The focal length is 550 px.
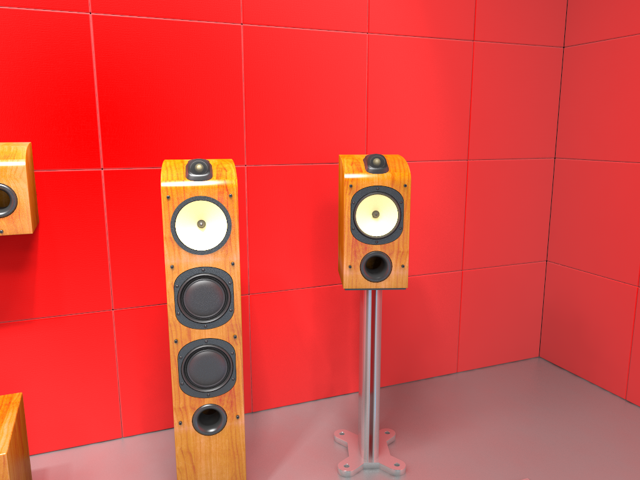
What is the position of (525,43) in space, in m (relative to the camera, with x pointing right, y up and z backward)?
(0.91, 0.87, -2.44)

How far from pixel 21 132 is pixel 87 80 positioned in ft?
0.87

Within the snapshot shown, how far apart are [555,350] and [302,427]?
1.36 m

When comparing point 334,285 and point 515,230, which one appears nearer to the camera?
point 334,285

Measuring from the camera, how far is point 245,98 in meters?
2.02

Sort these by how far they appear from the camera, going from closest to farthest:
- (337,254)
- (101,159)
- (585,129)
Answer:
(101,159)
(337,254)
(585,129)

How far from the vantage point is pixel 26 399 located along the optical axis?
6.30ft

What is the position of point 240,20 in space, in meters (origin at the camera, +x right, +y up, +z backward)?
(-0.28, 0.78, -1.97)

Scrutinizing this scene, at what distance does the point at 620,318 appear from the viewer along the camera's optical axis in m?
2.35

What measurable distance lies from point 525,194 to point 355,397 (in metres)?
1.22

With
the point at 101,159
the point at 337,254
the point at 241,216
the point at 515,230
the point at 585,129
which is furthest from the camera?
the point at 515,230

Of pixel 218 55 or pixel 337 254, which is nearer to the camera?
pixel 218 55

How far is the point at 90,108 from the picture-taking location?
6.01 ft

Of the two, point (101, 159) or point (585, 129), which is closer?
point (101, 159)

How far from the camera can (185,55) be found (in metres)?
1.92

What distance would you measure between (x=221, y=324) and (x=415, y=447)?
36.3 inches

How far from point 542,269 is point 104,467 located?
2.10m

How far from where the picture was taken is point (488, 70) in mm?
2394

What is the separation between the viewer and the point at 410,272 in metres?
2.43

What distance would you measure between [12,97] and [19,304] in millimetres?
677

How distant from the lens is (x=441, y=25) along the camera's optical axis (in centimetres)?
227

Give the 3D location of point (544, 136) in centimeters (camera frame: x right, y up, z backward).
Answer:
(104, 48, -257)

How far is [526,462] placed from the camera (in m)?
1.92
